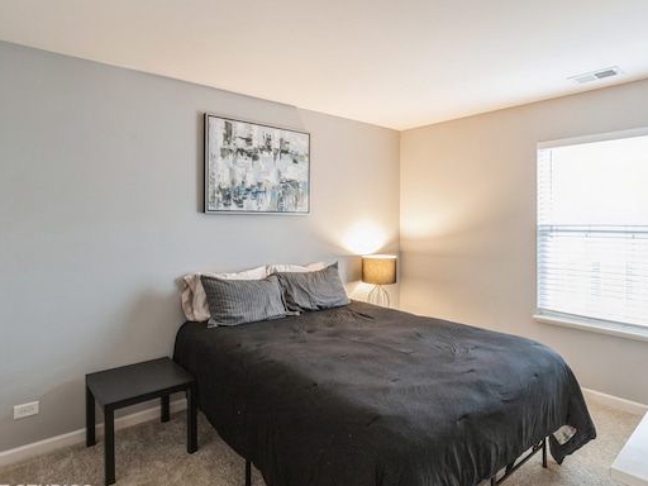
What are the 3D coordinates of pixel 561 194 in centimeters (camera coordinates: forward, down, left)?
(335, -41, -201)

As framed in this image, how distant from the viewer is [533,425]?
186 cm

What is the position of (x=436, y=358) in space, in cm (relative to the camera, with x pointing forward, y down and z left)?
(209, 62, -60)

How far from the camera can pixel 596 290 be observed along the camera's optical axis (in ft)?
10.4

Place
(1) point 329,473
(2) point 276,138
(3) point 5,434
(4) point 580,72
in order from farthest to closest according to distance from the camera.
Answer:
(2) point 276,138 > (4) point 580,72 > (3) point 5,434 > (1) point 329,473

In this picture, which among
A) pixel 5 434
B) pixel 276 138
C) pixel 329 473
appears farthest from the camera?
pixel 276 138

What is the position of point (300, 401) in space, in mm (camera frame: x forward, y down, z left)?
(1725, 706, 105)

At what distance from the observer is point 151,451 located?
240 centimetres

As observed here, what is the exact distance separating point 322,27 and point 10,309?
2.44 m

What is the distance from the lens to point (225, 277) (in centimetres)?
301

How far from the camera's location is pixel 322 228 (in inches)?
152

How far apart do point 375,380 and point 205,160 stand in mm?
2105

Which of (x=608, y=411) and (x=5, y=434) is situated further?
(x=608, y=411)

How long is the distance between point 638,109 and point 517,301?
5.77 ft

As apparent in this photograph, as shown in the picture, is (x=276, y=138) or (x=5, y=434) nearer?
(x=5, y=434)

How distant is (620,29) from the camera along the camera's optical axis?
2.20 metres

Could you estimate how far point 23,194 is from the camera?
2.32m

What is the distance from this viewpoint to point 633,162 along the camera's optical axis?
2961 millimetres

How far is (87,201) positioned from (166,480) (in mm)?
1768

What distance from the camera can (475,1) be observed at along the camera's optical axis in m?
1.93

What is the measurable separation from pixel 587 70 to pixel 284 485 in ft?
10.5

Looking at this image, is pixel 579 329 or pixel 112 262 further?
pixel 579 329

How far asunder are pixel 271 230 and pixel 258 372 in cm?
164
